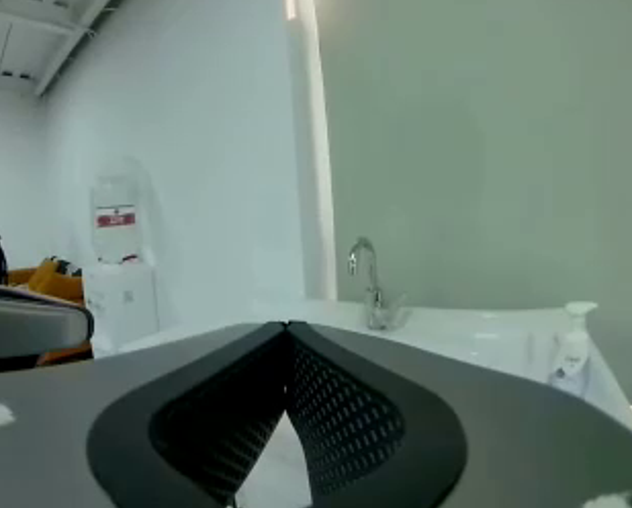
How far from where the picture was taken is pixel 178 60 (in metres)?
1.207

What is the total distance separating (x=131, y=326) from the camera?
1444 millimetres

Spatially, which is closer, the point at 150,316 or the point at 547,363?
the point at 547,363

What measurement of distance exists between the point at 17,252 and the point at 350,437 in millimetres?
4548

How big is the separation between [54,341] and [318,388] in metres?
0.162

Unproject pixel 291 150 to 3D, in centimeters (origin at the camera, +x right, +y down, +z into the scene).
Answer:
(-7.8, -32.9, 95.0)

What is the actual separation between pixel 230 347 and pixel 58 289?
2323 mm

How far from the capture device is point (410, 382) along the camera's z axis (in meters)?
0.076

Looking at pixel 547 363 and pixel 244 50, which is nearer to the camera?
pixel 547 363

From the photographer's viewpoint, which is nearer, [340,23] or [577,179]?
[577,179]

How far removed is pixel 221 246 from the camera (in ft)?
3.927

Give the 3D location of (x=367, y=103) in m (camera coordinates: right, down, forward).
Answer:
(0.180, -0.496, 0.947)

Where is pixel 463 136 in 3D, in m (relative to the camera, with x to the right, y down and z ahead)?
(0.436, -0.324, 0.814)

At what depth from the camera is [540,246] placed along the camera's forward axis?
2.519 ft

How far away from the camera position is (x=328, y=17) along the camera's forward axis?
0.953m

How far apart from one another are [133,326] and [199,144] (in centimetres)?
98.2

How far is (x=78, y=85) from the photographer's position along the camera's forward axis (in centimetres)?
206.4

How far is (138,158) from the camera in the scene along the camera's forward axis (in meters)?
1.504

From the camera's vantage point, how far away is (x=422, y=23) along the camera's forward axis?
788mm

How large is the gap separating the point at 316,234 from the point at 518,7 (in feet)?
3.154

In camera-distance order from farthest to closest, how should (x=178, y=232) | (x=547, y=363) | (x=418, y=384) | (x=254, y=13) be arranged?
(x=178, y=232) → (x=254, y=13) → (x=547, y=363) → (x=418, y=384)

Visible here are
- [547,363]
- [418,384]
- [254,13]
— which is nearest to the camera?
[418,384]

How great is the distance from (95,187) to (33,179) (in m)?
2.897
